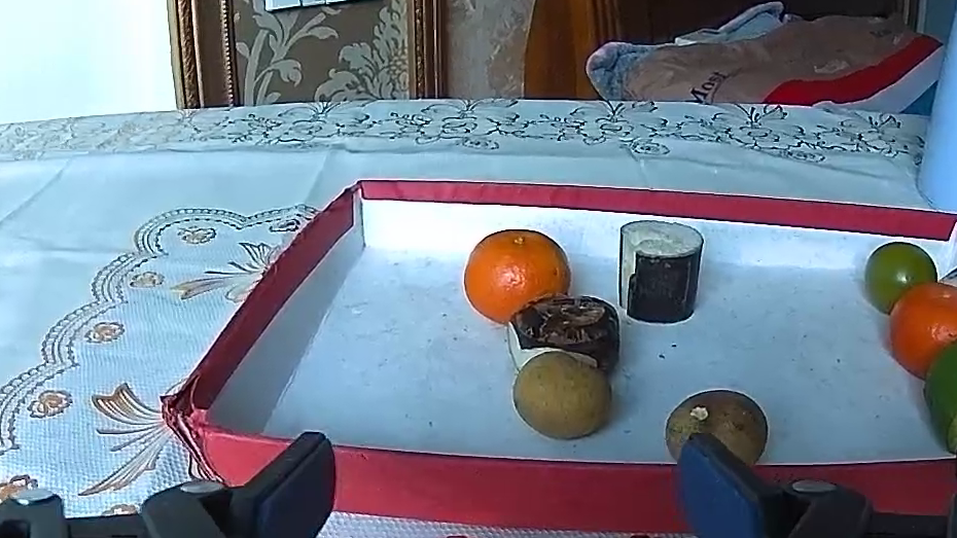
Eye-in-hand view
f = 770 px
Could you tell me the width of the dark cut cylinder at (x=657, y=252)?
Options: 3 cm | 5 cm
3 cm
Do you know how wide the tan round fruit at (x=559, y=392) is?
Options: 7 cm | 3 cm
3 cm
